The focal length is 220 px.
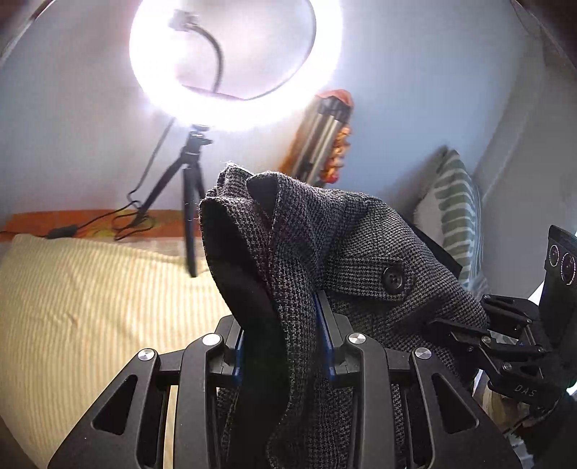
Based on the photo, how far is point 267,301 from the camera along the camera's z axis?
0.309 ft

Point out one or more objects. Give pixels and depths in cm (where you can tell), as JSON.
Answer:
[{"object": "tripod", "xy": [189, 202], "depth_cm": 29.1}, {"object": "striped pillow", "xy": [458, 213], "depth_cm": 56.9}, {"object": "yellow striped sheet", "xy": [90, 307]}, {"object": "black button", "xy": [394, 279], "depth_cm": 12.1}, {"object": "pants", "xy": [325, 245], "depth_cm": 13.1}]

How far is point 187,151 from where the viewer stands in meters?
0.269

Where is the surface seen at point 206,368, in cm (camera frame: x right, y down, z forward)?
(-2.7, 4.5, 6.4)

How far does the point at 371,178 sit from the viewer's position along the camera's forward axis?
1.762 feet

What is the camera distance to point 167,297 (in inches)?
10.24

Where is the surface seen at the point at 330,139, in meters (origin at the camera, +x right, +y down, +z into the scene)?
(0.081, -0.174, 0.356)

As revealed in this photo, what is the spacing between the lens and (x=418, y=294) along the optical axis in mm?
114

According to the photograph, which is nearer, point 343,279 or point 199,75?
point 343,279

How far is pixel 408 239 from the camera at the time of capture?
0.424 ft

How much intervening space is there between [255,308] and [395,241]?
95 mm

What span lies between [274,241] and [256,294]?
0.97 inches

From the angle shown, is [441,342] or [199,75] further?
[199,75]

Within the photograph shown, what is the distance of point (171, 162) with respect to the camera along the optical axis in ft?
1.093

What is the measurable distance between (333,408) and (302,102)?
39.9 cm

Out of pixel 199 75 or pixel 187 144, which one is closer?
pixel 199 75

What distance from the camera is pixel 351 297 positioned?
0.125 meters

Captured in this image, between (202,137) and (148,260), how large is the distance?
194mm
